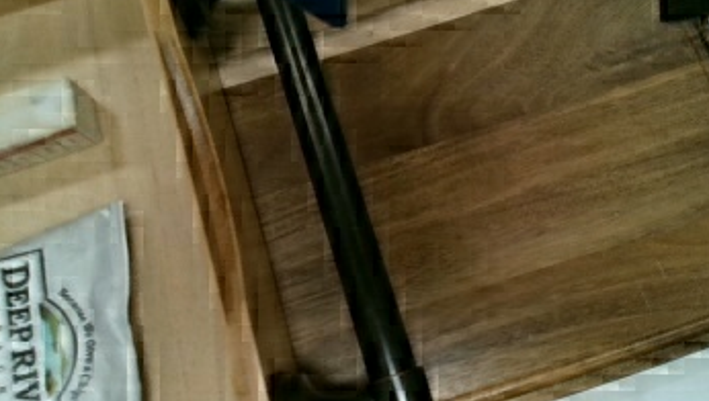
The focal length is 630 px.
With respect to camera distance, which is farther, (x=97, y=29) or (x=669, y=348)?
(x=97, y=29)

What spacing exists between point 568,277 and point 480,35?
15.2 centimetres

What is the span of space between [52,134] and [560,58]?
0.29m

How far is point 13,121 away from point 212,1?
0.12 meters

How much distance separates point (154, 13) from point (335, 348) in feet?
0.62

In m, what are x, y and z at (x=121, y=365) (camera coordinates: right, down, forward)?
(-0.112, 0.080, 0.313)

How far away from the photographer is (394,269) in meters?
0.35

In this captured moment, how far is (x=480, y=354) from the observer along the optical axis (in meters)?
0.33

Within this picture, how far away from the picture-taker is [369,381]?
26.9 centimetres

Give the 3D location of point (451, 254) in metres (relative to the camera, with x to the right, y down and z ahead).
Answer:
(0.053, 0.030, 0.346)

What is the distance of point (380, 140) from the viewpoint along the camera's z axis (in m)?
0.37

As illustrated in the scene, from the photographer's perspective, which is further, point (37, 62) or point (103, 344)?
point (37, 62)

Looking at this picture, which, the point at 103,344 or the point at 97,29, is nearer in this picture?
the point at 103,344

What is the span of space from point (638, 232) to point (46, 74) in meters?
0.35

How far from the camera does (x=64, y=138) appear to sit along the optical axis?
341 millimetres

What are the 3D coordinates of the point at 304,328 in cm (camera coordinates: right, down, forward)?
(-2.7, 6.9, 34.2)

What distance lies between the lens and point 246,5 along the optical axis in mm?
391

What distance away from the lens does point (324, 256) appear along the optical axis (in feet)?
1.15

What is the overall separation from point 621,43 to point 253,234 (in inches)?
9.52

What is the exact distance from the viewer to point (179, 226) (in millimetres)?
348

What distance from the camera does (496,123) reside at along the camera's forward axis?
363 millimetres
